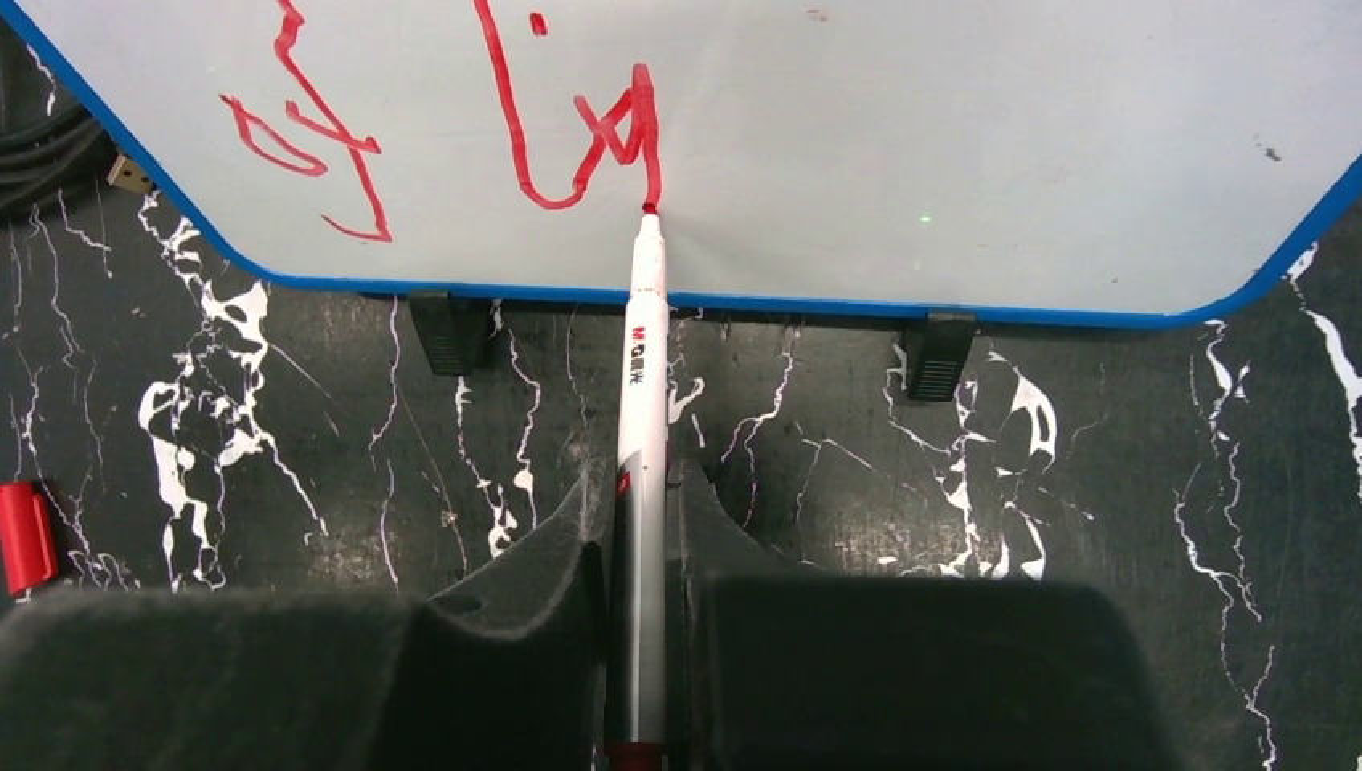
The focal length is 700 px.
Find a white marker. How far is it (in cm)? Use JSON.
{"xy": [644, 360], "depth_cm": 15.0}
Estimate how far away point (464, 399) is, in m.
0.244
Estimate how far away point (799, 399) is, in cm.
22.7
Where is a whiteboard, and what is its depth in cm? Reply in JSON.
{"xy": [1065, 161], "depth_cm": 14.9}
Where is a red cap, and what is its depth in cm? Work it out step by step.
Location: (26, 529)
Edge pixels: (15, 482), (34, 584)
Span in pixels = sqrt((34 - 15)^2 + (584 - 482)^2) = 104 px
Actual span: about 4.0 cm
Depth = focal length * actual span / span in pixels = 700 * 4.0 / 104 = 26.9 cm
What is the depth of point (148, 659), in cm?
3.2
